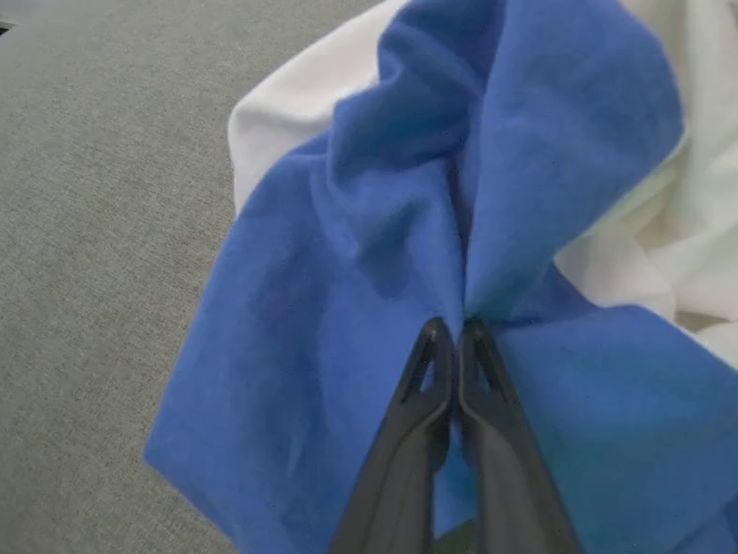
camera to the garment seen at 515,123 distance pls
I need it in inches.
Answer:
The garment seen at 515,123 has a depth from the camera of 3.4 inches.
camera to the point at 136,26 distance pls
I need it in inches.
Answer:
The point at 136,26 has a depth from the camera of 15.0 inches.
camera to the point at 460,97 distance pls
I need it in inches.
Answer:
The point at 460,97 has a depth from the camera of 3.9 inches.
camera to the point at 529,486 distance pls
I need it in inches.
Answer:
The point at 529,486 has a depth from the camera of 2.3 inches.
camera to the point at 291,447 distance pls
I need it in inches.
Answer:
The point at 291,447 has a depth from the camera of 4.7 inches.
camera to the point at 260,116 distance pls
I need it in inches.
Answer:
The point at 260,116 has a depth from the camera of 5.4 inches.
